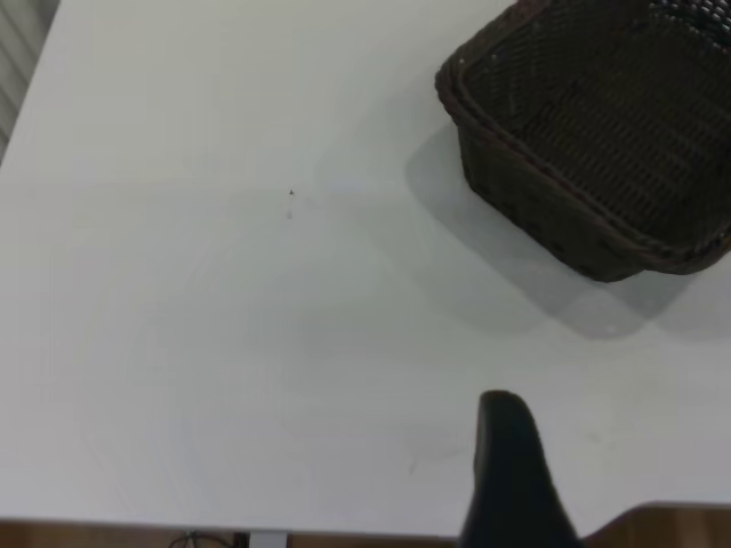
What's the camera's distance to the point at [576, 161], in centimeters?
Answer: It's 51.6 centimeters away.
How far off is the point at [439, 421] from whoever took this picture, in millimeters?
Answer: Looks like 431 millimeters.
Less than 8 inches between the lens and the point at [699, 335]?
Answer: Nope
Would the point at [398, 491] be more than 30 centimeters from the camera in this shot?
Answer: Yep
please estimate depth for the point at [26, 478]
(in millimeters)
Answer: It's roughly 415 millimeters from the lens.
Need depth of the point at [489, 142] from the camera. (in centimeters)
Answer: Maybe 41.1 centimeters.
